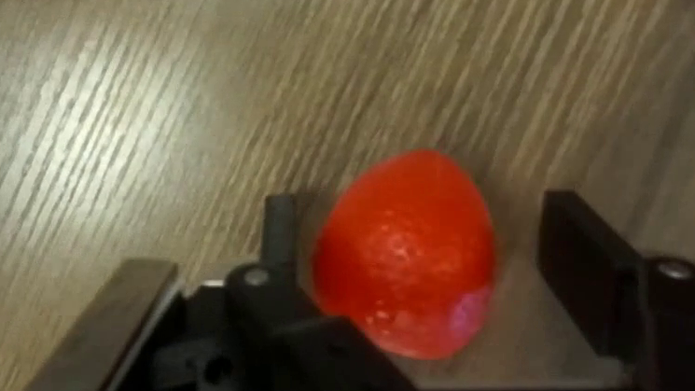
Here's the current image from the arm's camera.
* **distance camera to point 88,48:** 177 millimeters.
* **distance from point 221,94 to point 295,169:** 28 millimeters.
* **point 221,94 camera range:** 179 millimeters.
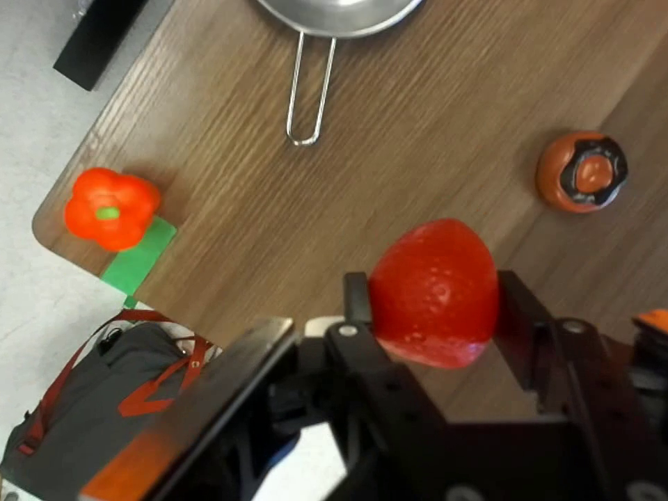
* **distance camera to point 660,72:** 373 millimeters.
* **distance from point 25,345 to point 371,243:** 978 millimeters.
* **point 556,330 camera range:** 125 millimeters.
